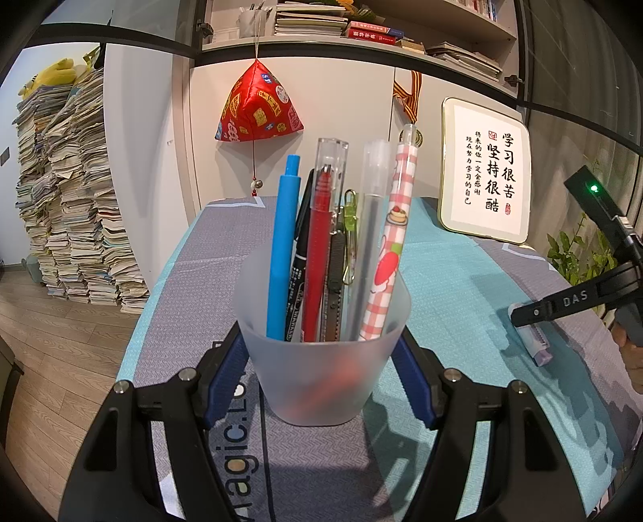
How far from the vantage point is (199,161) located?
551 millimetres

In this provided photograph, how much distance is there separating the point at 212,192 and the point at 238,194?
0.076 meters

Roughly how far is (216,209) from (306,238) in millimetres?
328

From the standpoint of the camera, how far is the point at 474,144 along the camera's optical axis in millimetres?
322

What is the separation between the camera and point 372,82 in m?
0.487

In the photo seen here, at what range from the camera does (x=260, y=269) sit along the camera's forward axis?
123mm

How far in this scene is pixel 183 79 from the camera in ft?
1.335

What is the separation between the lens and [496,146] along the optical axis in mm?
315

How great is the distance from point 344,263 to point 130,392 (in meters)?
0.107

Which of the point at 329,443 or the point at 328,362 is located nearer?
the point at 328,362

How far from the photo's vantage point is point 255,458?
4.13 inches

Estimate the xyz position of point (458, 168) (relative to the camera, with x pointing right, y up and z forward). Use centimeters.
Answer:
(22.0, 15.3, 33.5)

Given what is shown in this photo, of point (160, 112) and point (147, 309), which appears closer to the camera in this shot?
point (147, 309)

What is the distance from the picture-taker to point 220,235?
1.010 ft

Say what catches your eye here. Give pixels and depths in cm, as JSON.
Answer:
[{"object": "pink checked pen", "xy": [388, 256], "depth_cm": 9.9}, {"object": "frosted plastic cup", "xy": [322, 386], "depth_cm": 9.3}, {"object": "red pen", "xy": [318, 256], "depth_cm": 10.8}, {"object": "framed calligraphy sign", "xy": [484, 172], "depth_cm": 32.8}, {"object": "red hanging ornament", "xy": [257, 108], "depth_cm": 37.8}, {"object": "blue pen", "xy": [283, 248], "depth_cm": 11.1}]

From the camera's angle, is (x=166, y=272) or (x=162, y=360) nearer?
(x=162, y=360)

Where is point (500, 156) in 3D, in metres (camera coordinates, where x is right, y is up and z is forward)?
(0.308, 0.184, 0.317)

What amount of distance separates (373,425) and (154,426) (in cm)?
14.4
